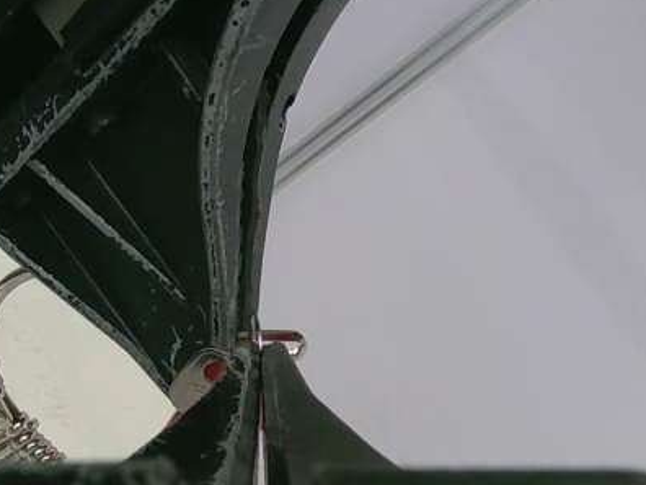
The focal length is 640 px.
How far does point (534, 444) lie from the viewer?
2.136 ft

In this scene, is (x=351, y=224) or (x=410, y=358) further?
(x=351, y=224)

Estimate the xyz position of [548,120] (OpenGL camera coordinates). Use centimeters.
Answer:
(26.4, 14.3, -78.1)

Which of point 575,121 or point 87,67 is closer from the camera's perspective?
point 87,67

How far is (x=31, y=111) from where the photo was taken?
13.2cm

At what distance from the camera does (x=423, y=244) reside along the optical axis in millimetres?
802

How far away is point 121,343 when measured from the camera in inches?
6.29

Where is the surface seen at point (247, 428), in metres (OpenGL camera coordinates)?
(-0.011, -0.028, -0.092)

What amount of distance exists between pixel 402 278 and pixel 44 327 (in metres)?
0.432

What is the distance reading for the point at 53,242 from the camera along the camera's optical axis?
6.00 inches

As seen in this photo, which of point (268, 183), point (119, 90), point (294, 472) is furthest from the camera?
point (268, 183)

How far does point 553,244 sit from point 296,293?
1.090 ft

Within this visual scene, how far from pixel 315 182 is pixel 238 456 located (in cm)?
85.3

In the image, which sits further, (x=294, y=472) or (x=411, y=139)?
(x=411, y=139)

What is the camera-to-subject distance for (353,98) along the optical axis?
91.7cm

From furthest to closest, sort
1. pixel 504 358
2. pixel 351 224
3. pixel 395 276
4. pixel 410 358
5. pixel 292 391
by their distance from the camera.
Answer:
pixel 351 224 > pixel 395 276 > pixel 410 358 > pixel 504 358 > pixel 292 391

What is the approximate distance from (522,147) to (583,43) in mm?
145

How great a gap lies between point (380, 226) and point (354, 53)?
0.757 feet

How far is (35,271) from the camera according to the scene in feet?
0.494

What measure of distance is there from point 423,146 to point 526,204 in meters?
0.166

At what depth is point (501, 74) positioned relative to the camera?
83.7 cm

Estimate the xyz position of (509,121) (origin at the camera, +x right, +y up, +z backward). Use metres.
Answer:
(0.226, 0.146, -0.806)

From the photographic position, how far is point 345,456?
0.264 feet
